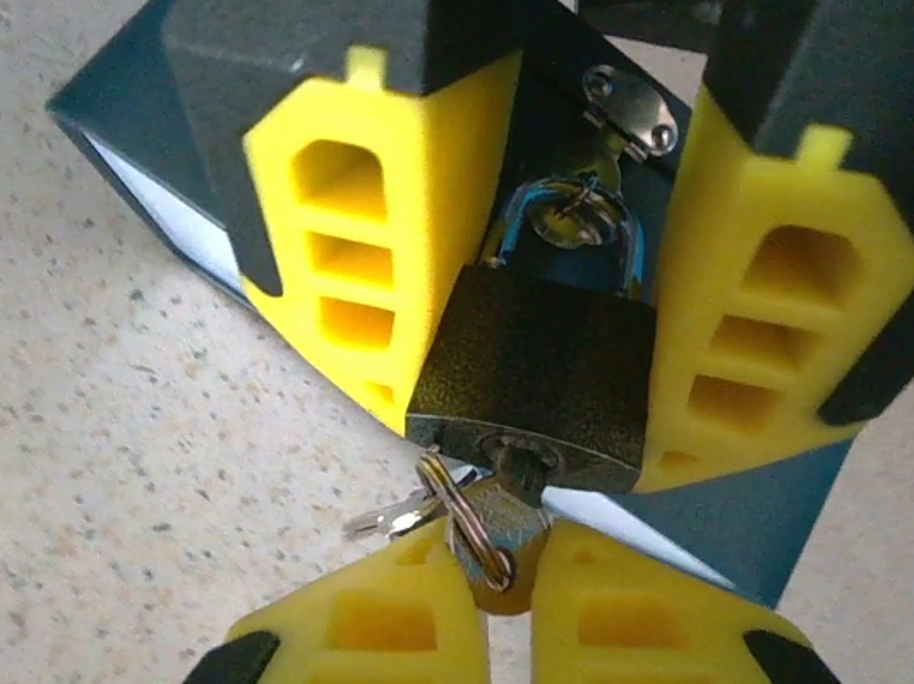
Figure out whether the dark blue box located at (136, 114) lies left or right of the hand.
Left.
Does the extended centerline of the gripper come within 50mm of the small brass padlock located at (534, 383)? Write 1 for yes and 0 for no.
1
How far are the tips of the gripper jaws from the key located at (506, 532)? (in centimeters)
Approx. 1cm.
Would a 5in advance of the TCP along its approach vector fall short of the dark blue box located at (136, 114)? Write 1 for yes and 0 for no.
0
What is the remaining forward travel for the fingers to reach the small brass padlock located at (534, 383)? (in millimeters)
Approx. 6mm.
